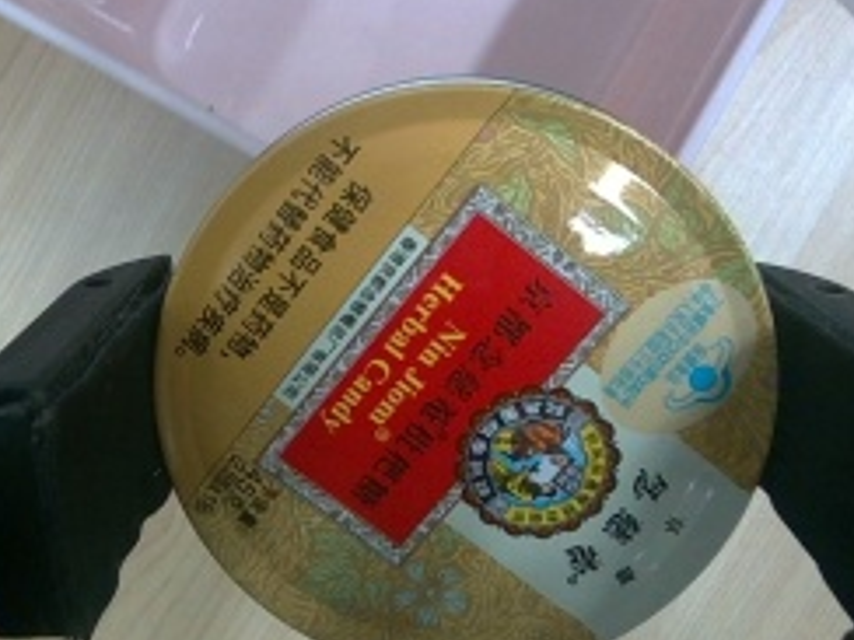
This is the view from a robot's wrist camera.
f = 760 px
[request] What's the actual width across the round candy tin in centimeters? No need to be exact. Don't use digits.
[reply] Seven centimetres
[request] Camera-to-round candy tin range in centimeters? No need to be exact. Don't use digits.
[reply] Eight centimetres
